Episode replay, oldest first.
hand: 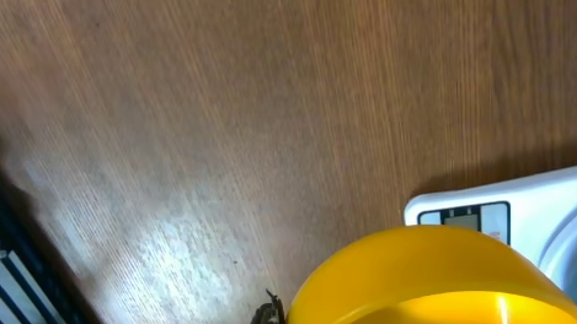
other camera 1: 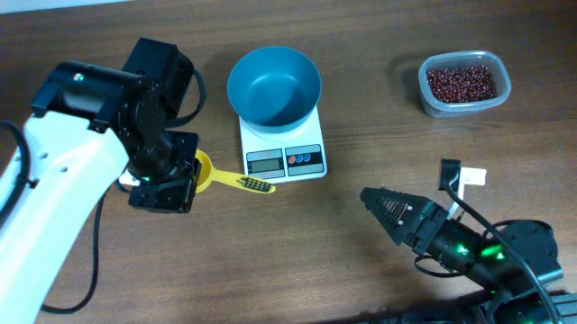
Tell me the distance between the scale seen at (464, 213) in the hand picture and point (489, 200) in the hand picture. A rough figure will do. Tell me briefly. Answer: roughly 17 millimetres
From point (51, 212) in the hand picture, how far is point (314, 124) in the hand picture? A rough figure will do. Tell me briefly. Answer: Just about 190 millimetres.
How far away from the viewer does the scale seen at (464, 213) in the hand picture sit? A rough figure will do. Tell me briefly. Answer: Around 247 millimetres.
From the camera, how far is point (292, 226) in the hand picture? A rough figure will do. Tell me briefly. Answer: About 276 millimetres.
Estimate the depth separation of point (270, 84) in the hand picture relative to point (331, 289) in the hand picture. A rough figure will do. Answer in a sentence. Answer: The gap is 157 millimetres.
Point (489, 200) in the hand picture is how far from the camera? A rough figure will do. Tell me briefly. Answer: About 241 millimetres from the camera.
